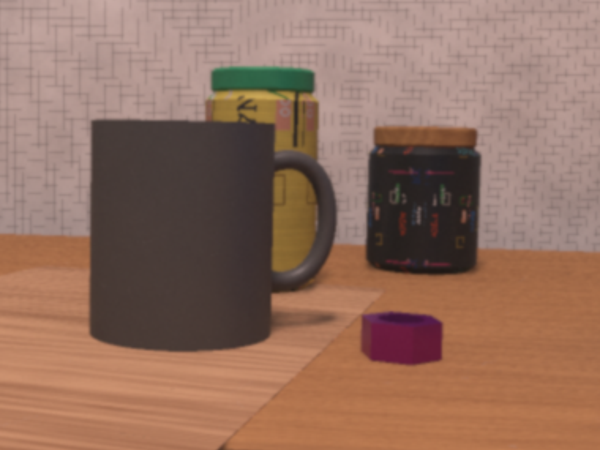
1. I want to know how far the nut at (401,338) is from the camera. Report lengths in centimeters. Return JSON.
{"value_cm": 42}
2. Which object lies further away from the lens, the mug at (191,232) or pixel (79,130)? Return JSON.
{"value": "pixel (79,130)"}
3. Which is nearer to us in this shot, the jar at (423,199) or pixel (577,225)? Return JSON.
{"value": "jar at (423,199)"}
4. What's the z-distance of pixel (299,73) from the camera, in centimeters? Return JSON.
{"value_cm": 59}
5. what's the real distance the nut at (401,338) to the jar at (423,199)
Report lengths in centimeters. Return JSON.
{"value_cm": 29}
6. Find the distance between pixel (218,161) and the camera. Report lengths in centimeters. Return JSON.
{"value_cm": 42}
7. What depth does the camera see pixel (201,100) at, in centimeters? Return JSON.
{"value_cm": 101}
